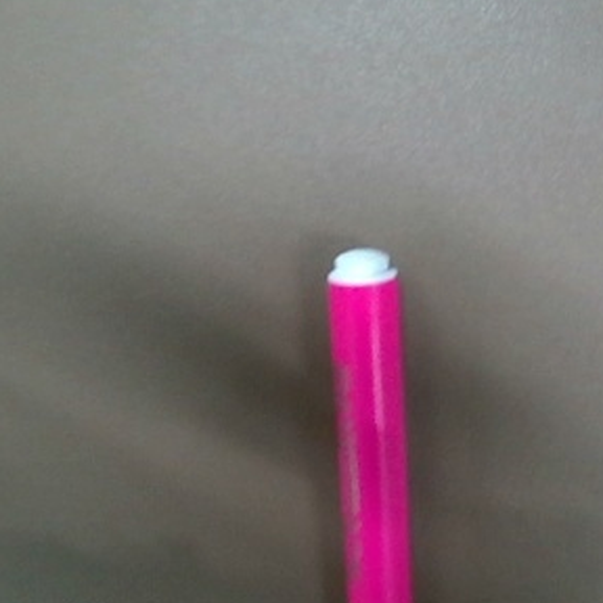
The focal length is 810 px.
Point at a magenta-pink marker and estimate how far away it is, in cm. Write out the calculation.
Location: (363, 281)
Opposite edges: (344, 515), (406, 512)
Apparent size = √((406 − 344)² + (515 − 512)²) = 62 px
Physical size ≈ 1.5 cm
Depth = focal length × physical size / apparent size = 810 × 1.5 / 62 = 19.6 cm
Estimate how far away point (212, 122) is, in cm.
18.1
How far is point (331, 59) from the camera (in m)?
0.179
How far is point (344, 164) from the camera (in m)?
0.184
